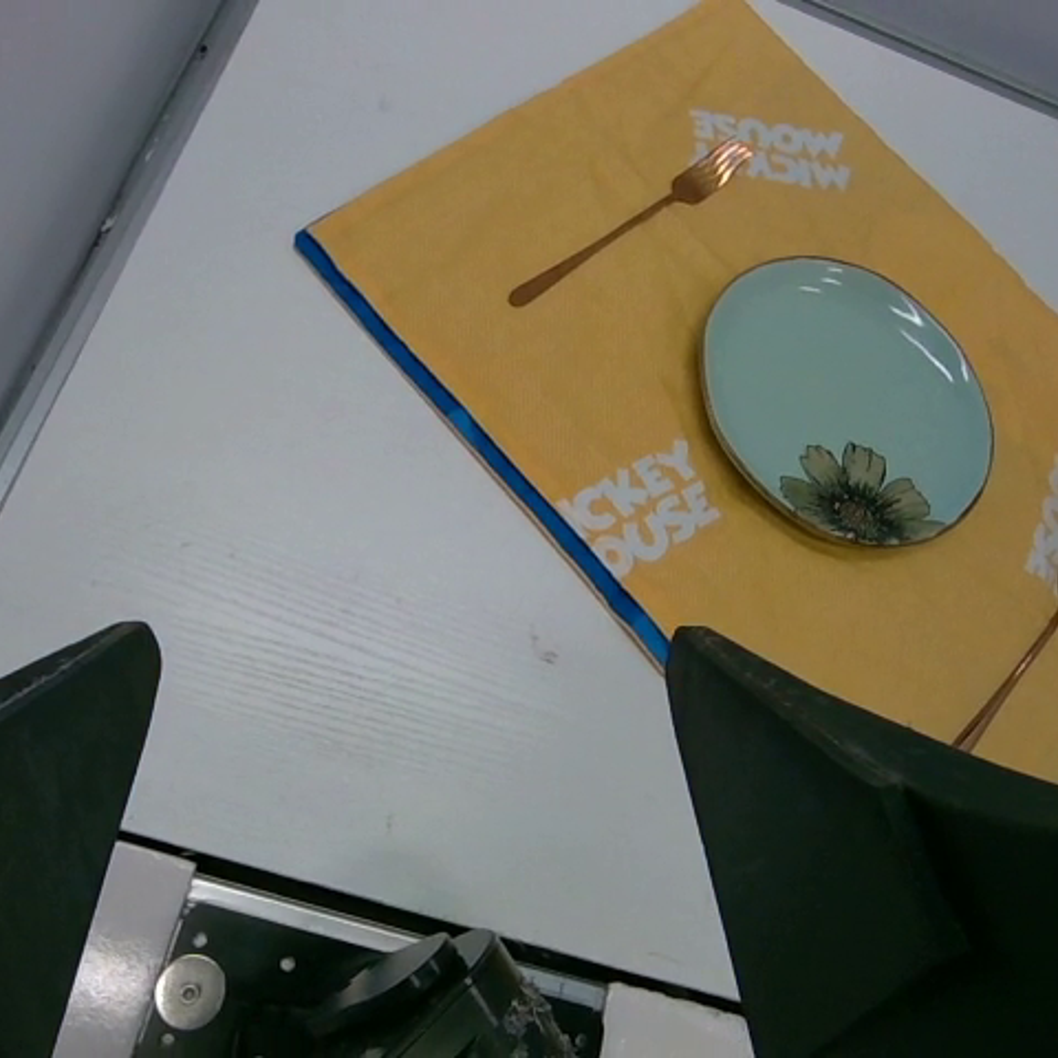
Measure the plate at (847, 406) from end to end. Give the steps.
True size ≈ 19.6 cm
Edges: (729, 286), (960, 517)
Apparent size = √((960 - 729)² + (517 - 286)²) = 327 px
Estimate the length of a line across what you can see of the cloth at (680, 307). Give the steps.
True size ≈ 46.3 cm
Edges: (497, 119), (1019, 654)
Apparent size = √((1019 - 497)² + (654 - 119)²) = 747 px
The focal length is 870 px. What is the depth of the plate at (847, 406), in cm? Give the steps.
Depth = focal length · true size / apparent size = 870 · 19.6 / 327 = 52.1 cm
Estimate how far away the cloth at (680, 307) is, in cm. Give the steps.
Depth = focal length · true size / apparent size = 870 · 46.3 / 747 = 53.9 cm
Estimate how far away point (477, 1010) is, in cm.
26.9
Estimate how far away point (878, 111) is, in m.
0.640
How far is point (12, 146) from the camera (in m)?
0.395
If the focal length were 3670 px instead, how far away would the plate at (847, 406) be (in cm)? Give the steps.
Depth = focal length · true size / apparent size = 3670 · 19.6 / 327 = 220.0 cm
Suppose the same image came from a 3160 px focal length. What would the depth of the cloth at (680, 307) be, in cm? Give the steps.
Depth = focal length · true size / apparent size = 3160 · 46.3 / 747 = 195.9 cm
